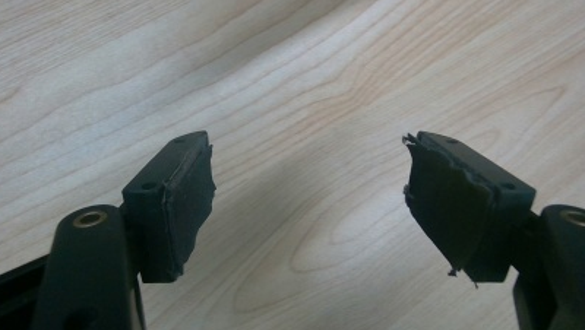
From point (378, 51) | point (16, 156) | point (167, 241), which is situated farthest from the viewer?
point (378, 51)

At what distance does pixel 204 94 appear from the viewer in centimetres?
14.5

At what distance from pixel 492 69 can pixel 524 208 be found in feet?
0.411

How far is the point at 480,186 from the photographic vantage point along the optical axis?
0.076 m

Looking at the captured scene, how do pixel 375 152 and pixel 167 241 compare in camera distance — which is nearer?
pixel 167 241

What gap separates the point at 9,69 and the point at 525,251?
195 millimetres

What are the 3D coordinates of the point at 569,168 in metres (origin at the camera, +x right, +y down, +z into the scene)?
(0.147, 0.002, 0.168)

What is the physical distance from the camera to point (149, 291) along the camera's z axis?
133 millimetres

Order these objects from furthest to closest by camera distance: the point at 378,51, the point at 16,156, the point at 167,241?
the point at 378,51
the point at 16,156
the point at 167,241

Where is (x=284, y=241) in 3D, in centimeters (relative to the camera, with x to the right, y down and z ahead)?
(-0.4, 3.5, 14.3)

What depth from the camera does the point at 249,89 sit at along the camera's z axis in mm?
148

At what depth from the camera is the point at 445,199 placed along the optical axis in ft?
0.291

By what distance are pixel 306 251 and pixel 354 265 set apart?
0.023m

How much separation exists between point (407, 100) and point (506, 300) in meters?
0.109

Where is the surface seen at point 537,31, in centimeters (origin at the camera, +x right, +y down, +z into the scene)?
(13.6, -7.4, 17.5)

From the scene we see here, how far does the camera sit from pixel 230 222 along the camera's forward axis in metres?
0.140

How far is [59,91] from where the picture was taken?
0.136 metres

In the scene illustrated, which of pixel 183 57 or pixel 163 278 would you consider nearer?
pixel 163 278

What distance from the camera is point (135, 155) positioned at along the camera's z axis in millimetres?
138

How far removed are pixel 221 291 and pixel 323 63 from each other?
4.56 inches

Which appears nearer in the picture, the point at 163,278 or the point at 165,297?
the point at 163,278

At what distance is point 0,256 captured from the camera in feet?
0.412

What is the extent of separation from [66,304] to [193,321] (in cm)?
9.4
